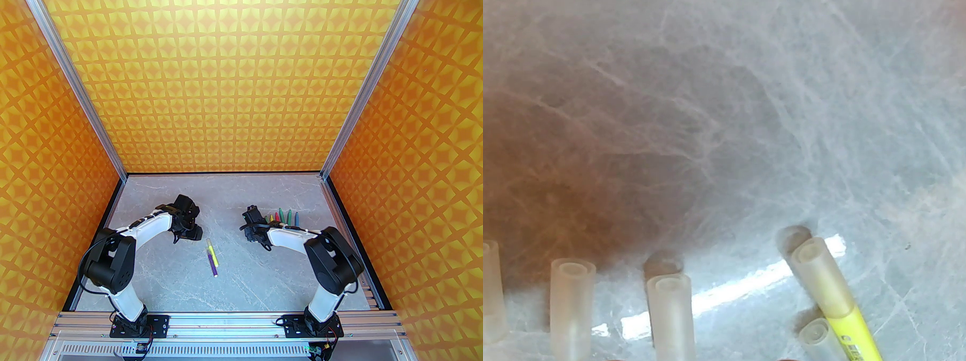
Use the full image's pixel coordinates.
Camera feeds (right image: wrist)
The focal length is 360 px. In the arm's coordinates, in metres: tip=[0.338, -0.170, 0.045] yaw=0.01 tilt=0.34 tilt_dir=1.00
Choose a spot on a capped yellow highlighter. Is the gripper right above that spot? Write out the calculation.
Capped yellow highlighter: pixel (855, 344)
Spot straight below the gripper: (652, 300)
Error right in the image ≈ 0.091 m
Error up in the image ≈ -0.033 m
Image right, in the arm's axes = (cos(yaw), sin(yaw)) = (cos(0.01), sin(0.01)) = (1.000, 0.010)
Image up, in the arm's axes = (-sin(yaw), cos(yaw)) = (-0.010, 1.000)
Move = error right * image right + error up * image up = 0.091 * (1.000, 0.010) + (-0.033) * (-0.010, 1.000) = (0.091, -0.032) m
New position = tip + move = (0.338, -0.170) + (0.091, -0.032) = (0.429, -0.202) m
Distance to move = sqrt(0.091^2 + (-0.032)^2) = 0.096 m
Lined up (within 0.02 m)? 0.096 >= 0.02, so no
